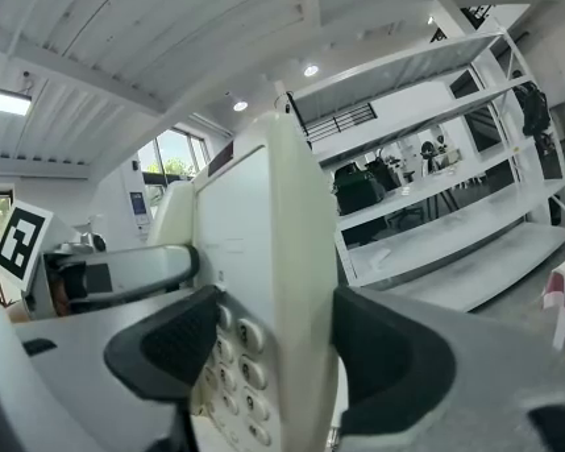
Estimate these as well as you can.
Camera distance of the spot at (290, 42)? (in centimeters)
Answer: 143.2 cm.
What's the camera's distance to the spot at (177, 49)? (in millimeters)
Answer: 1246 mm.
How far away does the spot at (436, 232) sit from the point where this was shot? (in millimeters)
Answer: 1326 mm.
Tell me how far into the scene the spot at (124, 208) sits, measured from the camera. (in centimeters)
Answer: 311.0 cm.
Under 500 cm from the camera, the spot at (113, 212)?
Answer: Yes.
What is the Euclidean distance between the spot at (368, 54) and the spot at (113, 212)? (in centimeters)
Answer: 819.3 cm.
